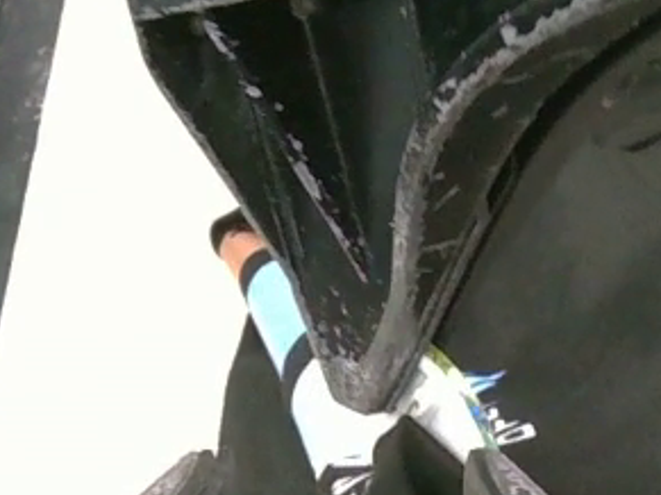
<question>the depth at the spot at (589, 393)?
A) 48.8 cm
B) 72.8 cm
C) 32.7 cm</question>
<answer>C)</answer>
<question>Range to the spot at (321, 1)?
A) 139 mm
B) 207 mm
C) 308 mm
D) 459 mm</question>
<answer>A)</answer>
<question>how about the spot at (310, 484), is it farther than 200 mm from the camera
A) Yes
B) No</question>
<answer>A)</answer>
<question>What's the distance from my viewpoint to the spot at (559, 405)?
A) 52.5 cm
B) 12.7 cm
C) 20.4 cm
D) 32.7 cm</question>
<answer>D)</answer>
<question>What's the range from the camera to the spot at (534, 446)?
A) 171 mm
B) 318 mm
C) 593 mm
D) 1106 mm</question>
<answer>B)</answer>
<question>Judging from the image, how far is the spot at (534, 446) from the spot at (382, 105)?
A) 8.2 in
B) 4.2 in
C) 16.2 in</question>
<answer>A)</answer>
